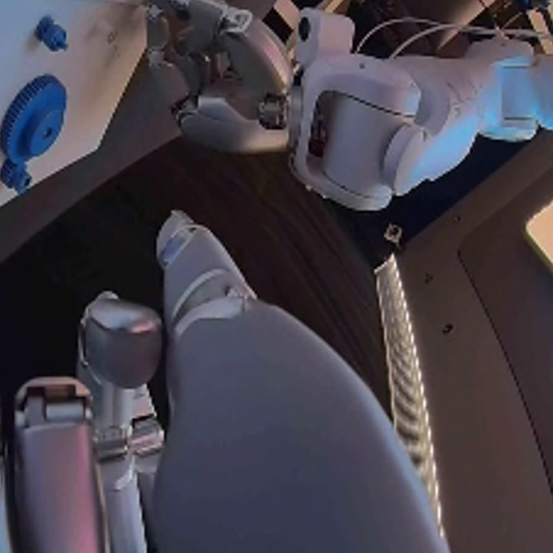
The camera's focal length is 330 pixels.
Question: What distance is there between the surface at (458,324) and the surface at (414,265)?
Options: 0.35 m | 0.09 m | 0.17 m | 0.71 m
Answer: 0.71 m

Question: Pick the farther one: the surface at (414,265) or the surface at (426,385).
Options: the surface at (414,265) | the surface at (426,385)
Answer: the surface at (414,265)

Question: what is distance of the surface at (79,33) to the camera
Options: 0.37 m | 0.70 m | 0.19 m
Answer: 0.19 m

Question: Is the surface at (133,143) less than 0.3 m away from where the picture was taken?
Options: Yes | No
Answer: No

